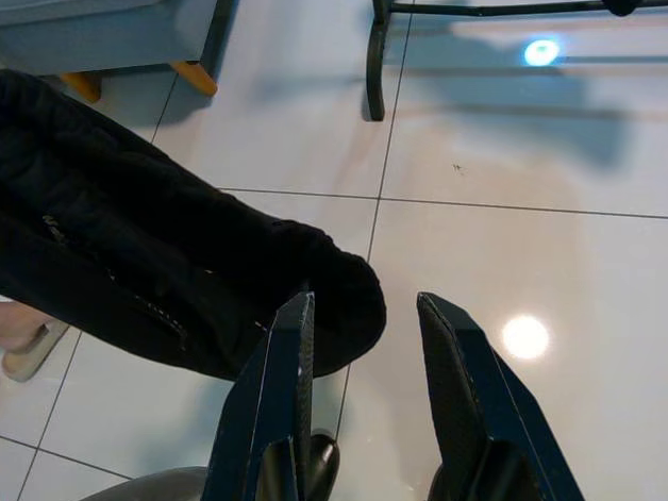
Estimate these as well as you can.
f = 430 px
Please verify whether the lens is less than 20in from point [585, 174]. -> No.
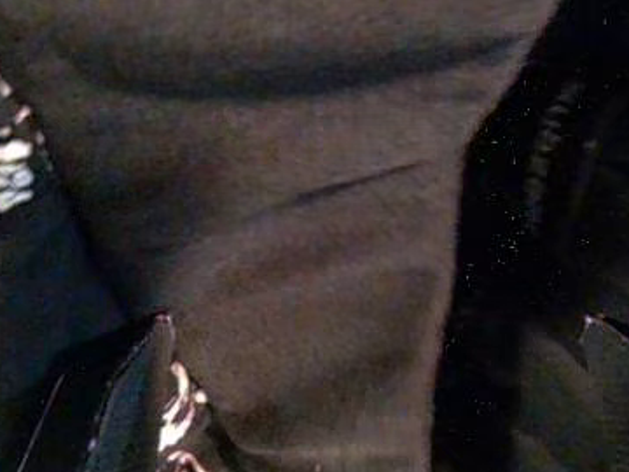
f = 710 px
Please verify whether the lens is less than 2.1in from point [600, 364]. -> No.
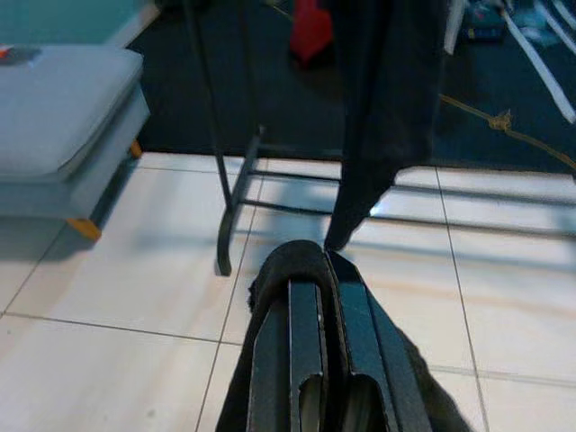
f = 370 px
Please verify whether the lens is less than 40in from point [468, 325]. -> Yes.
